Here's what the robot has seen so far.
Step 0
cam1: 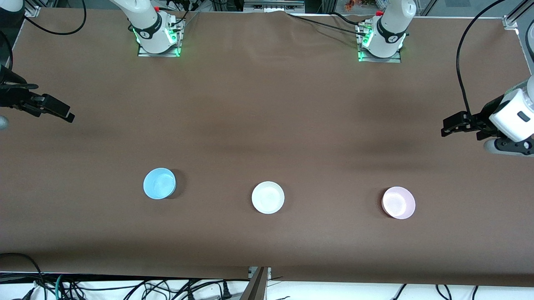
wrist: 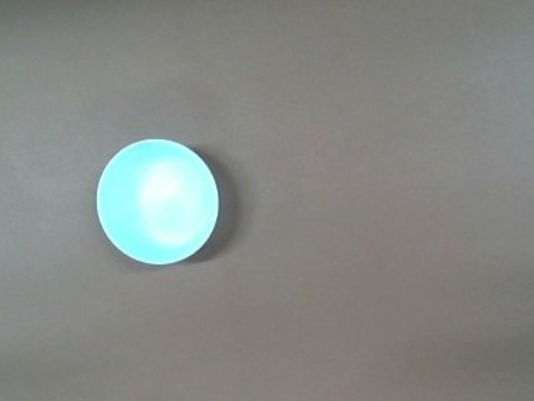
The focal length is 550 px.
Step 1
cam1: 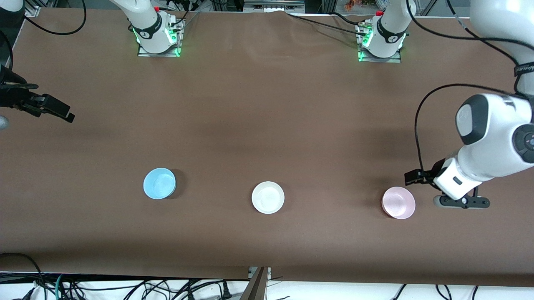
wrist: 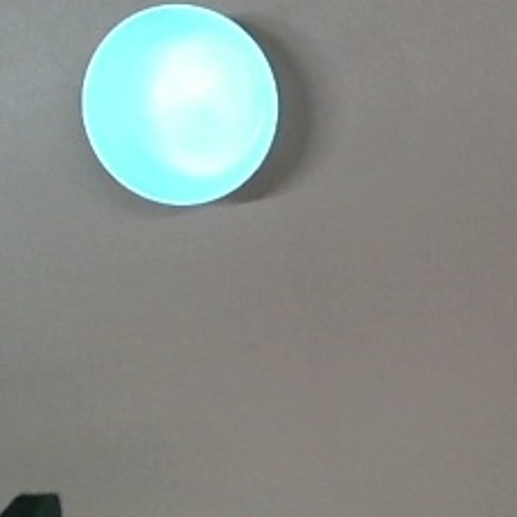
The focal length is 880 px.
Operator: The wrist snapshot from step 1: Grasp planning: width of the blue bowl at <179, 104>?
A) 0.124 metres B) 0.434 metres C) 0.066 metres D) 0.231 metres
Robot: A) 0.124 metres
